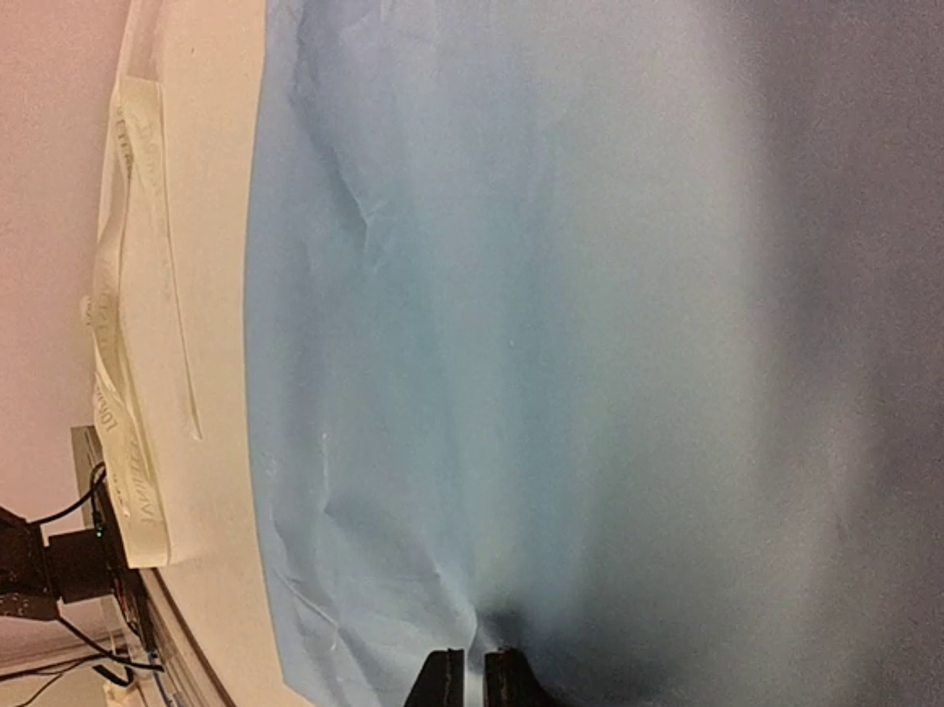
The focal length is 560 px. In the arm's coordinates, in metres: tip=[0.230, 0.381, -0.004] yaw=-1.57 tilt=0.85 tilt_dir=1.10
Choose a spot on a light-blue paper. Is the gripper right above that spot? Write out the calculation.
Light-blue paper: at (623, 285)
Going straight down, the gripper lands at: (496, 664)
Gap right in the image ≈ 0.025 m
Gap up in the image ≈ 0.067 m
Image right, in the arm's axes = (cos(yaw), sin(yaw)) = (cos(-1.57), sin(-1.57)) = (0.001, -1.000)
Image up, in the arm's axes = (-sin(yaw), cos(yaw)) = (1.000, 0.001)
Move = gap right × image right + gap up × image up = 0.025 × (0.001, -1.000) + 0.067 × (1.000, 0.001) = (0.067, -0.025) m
Goal = tip + move = (0.230, 0.381) + (0.067, -0.025) = (0.297, 0.356) m
Distance to move = √(0.067² + (-0.025)²) = 0.072 m
Lined up (within 0.02 m)? 0.072 ≥ 0.02, so no
